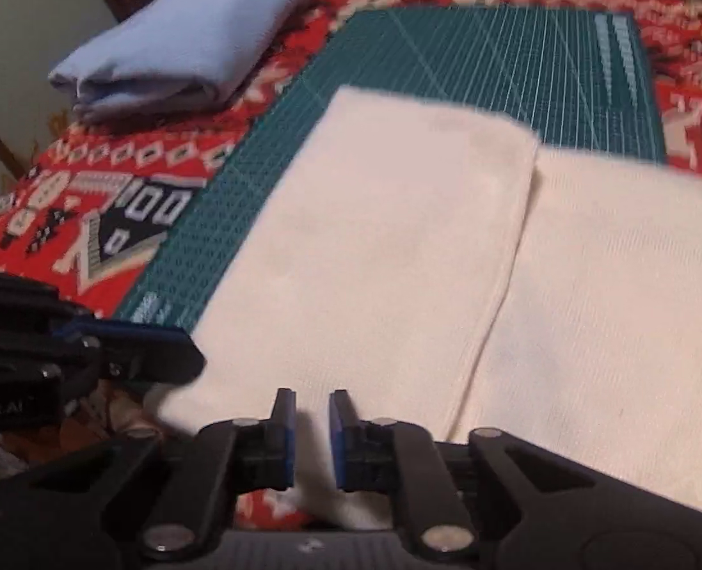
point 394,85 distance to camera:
34.2 cm.
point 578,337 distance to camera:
16.8 cm.
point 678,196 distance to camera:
19.4 cm.
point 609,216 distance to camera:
19.8 cm.
